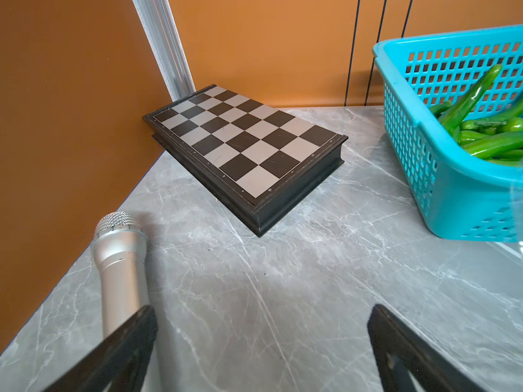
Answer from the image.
[INFO] vertical aim offset for the chessboard at x=245, y=142, gripper frame: Up 0.012 m.
[INFO] the chessboard at x=245, y=142 camera distance: 0.292 m.
[INFO] the silver microphone at x=119, y=268 depth along approach from the jaw tips: 0.078 m.
[INFO] the chessboard at x=245, y=142 offset from gripper (L/R): Left 0.025 m.
[INFO] left or right from the jaws to the silver microphone at x=119, y=268: Left.
